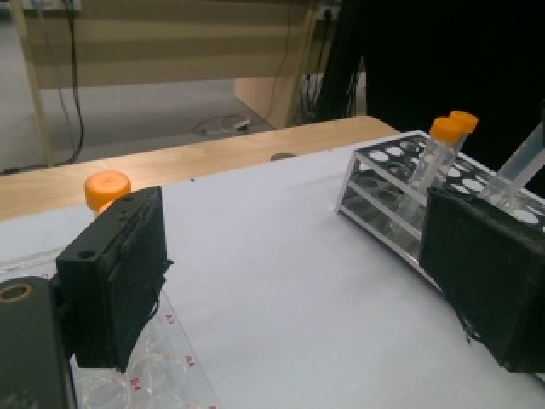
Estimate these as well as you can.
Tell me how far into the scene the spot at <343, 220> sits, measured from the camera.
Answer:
approx. 38.0 cm
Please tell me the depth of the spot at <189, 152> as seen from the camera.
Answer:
approx. 47.7 cm
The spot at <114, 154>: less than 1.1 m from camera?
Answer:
nope
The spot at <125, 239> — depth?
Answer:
approx. 7.2 cm
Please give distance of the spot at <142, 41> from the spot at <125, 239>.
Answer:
approx. 150.2 cm
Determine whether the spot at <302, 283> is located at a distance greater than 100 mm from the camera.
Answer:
yep
